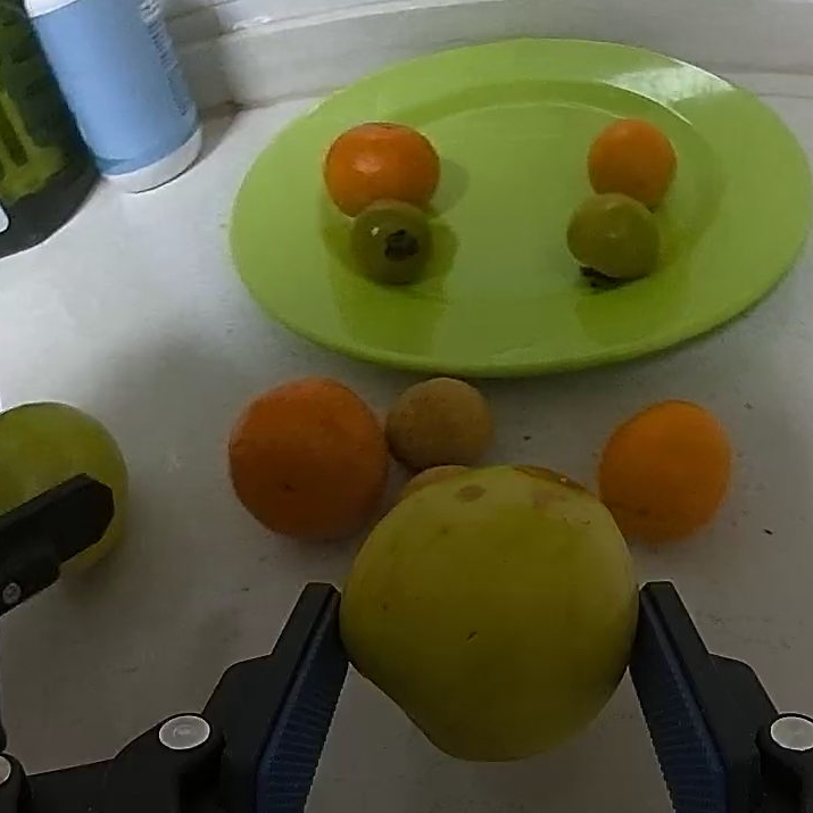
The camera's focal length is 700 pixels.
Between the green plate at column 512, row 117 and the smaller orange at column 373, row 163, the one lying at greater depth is the green plate.
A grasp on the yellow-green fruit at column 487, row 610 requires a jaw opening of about four centimetres.
